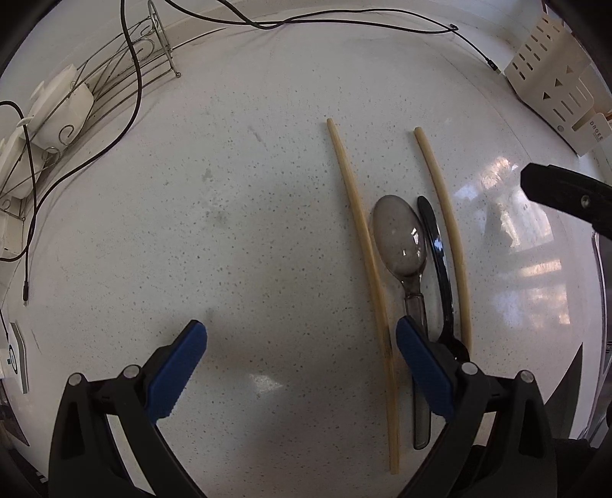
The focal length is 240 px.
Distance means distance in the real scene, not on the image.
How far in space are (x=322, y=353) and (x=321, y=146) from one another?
12.6 cm

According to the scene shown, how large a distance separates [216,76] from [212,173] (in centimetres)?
11.6

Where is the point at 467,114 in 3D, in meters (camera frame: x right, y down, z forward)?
(0.155, -0.133, 0.149)

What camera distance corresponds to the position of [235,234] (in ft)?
0.43

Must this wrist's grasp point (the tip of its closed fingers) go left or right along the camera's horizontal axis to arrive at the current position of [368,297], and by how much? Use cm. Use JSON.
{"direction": "right", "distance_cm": 3.6}

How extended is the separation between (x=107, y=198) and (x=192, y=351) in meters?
0.15

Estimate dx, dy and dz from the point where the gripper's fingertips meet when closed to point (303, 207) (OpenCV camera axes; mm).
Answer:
(1, -63, 3)

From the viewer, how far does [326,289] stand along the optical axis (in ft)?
0.41

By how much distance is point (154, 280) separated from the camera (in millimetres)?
128

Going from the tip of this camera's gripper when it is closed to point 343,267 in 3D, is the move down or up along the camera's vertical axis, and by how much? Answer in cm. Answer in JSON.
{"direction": "up", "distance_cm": 2.9}

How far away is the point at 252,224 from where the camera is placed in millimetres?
132

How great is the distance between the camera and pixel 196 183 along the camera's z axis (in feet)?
0.45

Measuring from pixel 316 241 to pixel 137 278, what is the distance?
12.0 centimetres

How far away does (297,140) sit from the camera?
0.466 feet

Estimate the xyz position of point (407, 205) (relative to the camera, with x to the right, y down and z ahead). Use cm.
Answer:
(6.4, -3.1, 13.2)

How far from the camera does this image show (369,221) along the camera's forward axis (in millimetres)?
131

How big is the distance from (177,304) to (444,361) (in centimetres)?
14.0

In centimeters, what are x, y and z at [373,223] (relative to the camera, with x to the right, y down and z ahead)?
(4.1, -1.9, 13.0)

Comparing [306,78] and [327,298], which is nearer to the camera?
[327,298]

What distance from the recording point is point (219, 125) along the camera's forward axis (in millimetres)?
147

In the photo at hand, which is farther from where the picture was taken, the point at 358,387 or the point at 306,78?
the point at 306,78

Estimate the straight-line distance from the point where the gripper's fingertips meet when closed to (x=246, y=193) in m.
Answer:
0.08

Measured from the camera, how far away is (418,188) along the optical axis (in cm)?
13.5

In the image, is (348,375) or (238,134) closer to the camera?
(348,375)

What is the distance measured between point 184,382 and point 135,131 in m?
0.21
